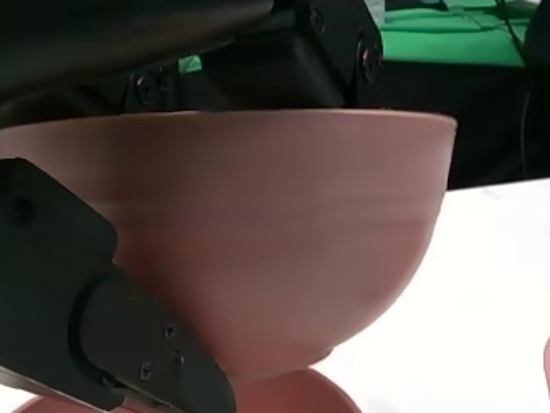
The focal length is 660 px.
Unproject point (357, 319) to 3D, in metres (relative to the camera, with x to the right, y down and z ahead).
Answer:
(0.018, 0.025, 0.144)

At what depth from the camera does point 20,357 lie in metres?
0.093

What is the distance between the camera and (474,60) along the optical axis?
2.890 ft

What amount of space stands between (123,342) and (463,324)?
288 mm

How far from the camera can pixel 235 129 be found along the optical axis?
113mm

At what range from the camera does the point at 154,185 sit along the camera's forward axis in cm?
11.7

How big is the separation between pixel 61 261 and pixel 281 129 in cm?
4.3

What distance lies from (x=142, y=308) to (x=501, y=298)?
1.049ft

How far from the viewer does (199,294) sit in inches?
5.03

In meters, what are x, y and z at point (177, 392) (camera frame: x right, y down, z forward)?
(-0.018, 0.034, 0.121)

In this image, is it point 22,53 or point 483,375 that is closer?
point 22,53

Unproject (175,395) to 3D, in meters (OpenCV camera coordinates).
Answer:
(-0.018, 0.034, 0.120)

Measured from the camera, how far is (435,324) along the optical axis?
0.364m

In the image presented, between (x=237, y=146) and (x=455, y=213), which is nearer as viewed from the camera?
(x=237, y=146)

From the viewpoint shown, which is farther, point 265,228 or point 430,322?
point 430,322

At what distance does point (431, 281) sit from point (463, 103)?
21.28 inches

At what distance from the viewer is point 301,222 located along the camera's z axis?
12.3cm

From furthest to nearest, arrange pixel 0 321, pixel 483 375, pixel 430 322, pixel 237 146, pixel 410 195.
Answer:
pixel 430 322, pixel 483 375, pixel 410 195, pixel 237 146, pixel 0 321

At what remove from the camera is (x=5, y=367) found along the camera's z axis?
9.1 cm

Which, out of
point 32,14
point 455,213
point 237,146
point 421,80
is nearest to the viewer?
point 32,14

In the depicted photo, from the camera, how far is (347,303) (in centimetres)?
13.9
